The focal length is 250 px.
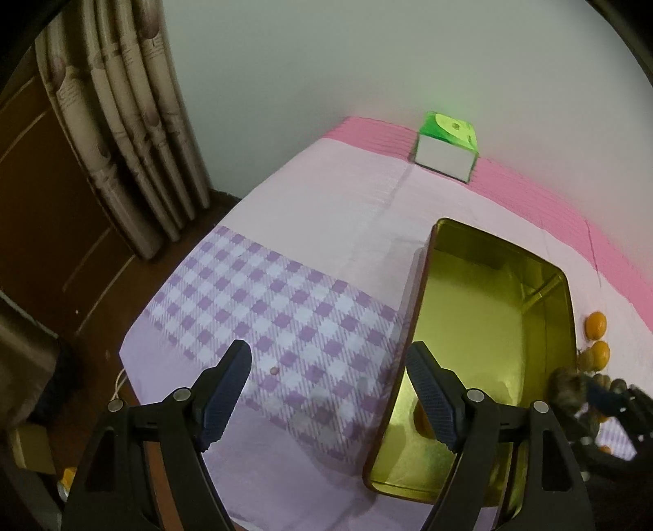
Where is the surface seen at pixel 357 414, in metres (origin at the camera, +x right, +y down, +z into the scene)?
(0.024, 0.107, 0.172)

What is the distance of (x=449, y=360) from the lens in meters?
0.192

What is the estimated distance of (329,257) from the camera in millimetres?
251

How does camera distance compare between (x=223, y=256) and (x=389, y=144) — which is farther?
(x=389, y=144)

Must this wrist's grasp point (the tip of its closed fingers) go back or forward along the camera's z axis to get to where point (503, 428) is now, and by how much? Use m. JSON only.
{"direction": "back", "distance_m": 0.074}

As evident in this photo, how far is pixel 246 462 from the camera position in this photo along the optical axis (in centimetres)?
14.9

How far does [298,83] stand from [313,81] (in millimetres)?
41

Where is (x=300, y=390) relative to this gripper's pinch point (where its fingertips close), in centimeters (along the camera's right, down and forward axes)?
(-2.1, 5.5, 5.2)

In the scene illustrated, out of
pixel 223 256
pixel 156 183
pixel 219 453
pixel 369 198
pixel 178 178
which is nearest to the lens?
pixel 219 453

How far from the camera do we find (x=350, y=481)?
142 mm

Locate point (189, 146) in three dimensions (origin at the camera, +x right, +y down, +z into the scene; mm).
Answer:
(-527, -498, 765)

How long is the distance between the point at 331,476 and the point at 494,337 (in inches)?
7.55

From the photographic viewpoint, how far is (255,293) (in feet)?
0.753

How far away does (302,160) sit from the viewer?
1.154 ft

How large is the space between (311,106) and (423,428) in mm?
622

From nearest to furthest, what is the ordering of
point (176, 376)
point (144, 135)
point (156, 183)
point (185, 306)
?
point (176, 376) < point (185, 306) < point (144, 135) < point (156, 183)

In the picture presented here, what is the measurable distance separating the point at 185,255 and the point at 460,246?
99.6 centimetres

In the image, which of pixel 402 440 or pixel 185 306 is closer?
pixel 402 440

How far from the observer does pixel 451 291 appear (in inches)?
8.99

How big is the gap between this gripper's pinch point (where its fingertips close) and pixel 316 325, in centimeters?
8.2

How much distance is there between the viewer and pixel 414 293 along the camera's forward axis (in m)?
0.227

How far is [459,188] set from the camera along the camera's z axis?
0.323m

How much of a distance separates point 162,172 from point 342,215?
83.9cm

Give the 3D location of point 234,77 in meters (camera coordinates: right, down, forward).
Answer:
(-0.250, -0.538, 0.486)

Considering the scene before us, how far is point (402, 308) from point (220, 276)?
0.180 meters

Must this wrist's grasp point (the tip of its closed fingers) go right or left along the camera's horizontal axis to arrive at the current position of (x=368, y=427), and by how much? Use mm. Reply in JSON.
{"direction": "right", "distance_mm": 32}

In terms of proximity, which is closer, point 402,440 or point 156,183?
point 402,440
